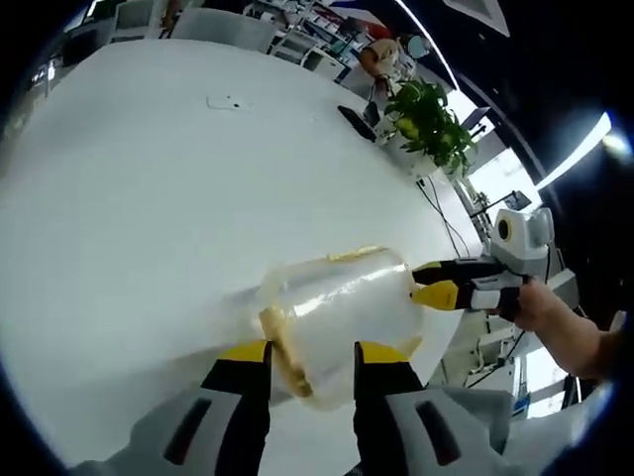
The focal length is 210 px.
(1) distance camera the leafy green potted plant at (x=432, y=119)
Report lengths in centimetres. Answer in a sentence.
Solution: Its depth is about 48.3 cm.
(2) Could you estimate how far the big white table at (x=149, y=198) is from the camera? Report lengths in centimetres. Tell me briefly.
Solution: Depth: 16.3 cm.
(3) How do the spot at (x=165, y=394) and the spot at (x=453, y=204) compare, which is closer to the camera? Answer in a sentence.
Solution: The spot at (x=165, y=394) is closer.
